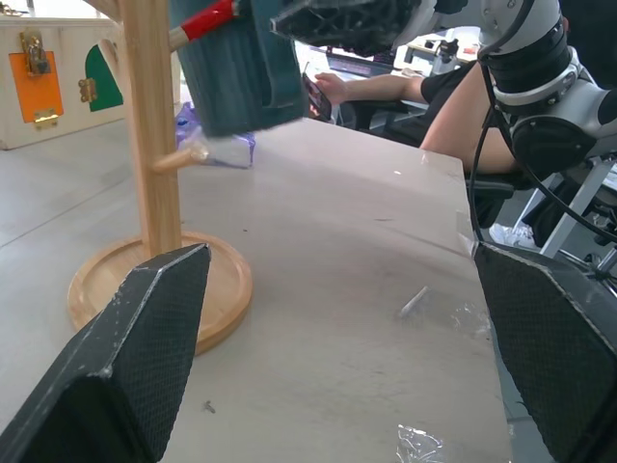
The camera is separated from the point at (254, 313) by 286 millimetres.
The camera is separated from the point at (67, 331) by 240 millimetres.
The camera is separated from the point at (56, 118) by 444 millimetres.
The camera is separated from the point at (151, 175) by 222 millimetres.
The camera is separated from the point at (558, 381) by 64 millimetres.
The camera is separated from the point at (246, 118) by 250 millimetres.
